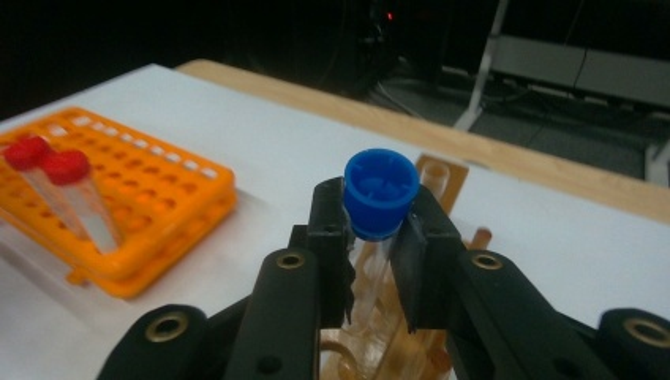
What's the distance from my viewpoint to the wooden rack at (443, 170)? Give it in centimetres. Return JSON.
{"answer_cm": 19.7}
Which is further into the scene, pixel (291, 296) or the orange rack at (143, 197)? Return JSON.
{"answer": "orange rack at (143, 197)"}
Please identify which of pixel (45, 22) and pixel (557, 97) is nearest the camera. Return JSON.
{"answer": "pixel (45, 22)"}
distance from camera to pixel (313, 247)? Give it in centimetres. Return JSON.
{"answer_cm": 7.6}
Distance of pixel (501, 133) from camera < 98cm? Return JSON.
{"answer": false}
Depth reading at pixel (297, 154)? Give it in centimetres. Return JSON.
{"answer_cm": 39.5}
What's the camera depth reading for pixel (199, 151)? Give it in centimetres. Return JSON.
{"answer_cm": 39.9}
